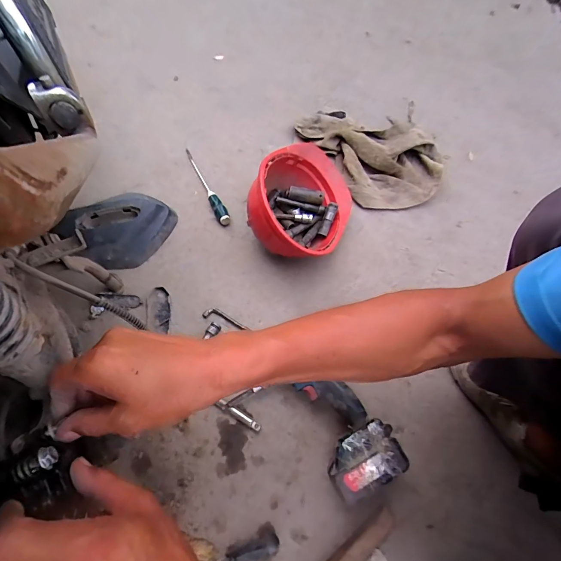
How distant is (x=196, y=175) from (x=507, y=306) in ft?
2.51

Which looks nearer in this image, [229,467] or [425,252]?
[229,467]

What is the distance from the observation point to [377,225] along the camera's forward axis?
807 mm

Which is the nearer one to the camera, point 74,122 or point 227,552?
point 74,122

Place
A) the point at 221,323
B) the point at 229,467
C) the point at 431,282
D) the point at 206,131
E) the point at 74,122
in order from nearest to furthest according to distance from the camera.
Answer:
the point at 74,122 < the point at 229,467 < the point at 221,323 < the point at 431,282 < the point at 206,131

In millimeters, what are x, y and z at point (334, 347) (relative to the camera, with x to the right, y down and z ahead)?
(49, 61, 295)

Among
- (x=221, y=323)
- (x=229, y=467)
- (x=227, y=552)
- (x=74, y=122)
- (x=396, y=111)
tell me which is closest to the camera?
(x=74, y=122)

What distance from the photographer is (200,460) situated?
0.54 meters

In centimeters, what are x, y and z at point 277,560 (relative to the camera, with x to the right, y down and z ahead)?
(-0.5, 41.3, 47.7)

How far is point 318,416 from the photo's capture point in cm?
57.6

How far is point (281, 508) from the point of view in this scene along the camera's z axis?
51.2 centimetres

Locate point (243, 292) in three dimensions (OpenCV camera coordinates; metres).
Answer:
(-0.079, 0.026, 0.687)

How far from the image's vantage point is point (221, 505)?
0.51 meters

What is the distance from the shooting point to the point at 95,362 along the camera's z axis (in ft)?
0.78

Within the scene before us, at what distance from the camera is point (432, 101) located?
102.7 centimetres

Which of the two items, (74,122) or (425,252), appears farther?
(425,252)

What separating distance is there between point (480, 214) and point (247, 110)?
713 mm

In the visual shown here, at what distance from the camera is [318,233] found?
72.5cm

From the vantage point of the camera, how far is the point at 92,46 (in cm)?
121.5

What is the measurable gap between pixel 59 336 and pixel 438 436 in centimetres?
60.1

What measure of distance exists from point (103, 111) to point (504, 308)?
1.12 meters

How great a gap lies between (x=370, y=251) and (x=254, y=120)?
536 mm

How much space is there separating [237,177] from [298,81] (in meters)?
0.46
